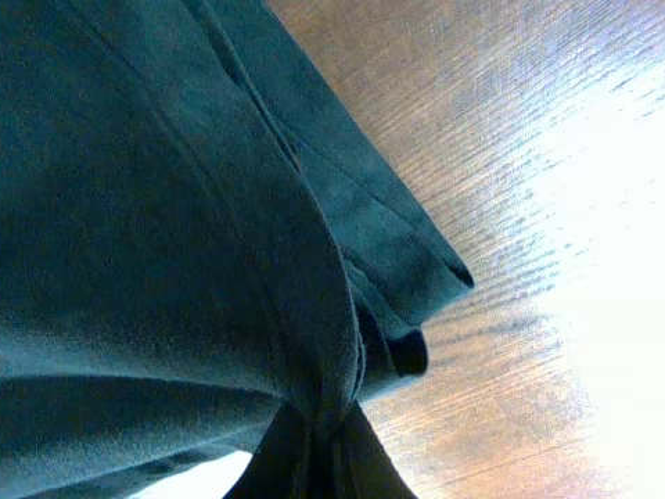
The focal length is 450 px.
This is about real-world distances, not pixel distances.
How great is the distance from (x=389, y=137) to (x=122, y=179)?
0.093m

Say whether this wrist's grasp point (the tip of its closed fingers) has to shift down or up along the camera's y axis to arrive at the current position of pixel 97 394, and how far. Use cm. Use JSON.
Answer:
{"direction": "down", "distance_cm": 2.7}

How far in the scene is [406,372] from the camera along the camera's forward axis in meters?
0.182

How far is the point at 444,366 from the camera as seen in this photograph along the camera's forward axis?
19.1 centimetres

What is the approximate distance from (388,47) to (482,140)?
41mm

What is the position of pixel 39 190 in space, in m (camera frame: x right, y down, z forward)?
(-0.107, -0.022, 0.160)

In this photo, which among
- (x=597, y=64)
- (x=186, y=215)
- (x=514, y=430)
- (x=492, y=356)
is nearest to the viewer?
(x=597, y=64)

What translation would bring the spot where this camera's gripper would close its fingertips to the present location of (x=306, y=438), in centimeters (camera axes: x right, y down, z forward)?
(-0.1, -0.4, -2.4)

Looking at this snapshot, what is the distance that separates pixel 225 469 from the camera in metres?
0.235

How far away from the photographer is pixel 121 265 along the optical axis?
160 mm

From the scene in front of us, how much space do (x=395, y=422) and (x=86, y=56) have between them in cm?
19.1

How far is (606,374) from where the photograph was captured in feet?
0.617

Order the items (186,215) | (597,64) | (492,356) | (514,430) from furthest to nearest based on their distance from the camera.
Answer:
(514,430) → (492,356) → (186,215) → (597,64)

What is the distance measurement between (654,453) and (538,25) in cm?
20.0

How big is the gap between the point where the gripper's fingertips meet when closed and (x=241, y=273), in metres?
0.074

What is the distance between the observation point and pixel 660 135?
0.139 meters

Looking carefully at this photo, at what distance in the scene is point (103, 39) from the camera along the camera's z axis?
0.445 ft

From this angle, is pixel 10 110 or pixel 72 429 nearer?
pixel 10 110

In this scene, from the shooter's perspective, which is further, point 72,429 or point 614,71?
point 72,429

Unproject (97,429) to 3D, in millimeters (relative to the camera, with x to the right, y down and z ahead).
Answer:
(-102, 78, 190)

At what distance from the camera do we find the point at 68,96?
0.474 ft

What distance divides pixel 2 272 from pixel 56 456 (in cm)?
8.9

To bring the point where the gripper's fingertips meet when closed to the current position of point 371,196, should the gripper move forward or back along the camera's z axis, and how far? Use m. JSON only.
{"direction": "forward", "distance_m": 0.060}

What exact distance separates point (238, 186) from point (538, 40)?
99 millimetres

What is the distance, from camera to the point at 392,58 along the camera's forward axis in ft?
0.434

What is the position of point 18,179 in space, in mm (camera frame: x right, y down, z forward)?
(-114, -25, 159)
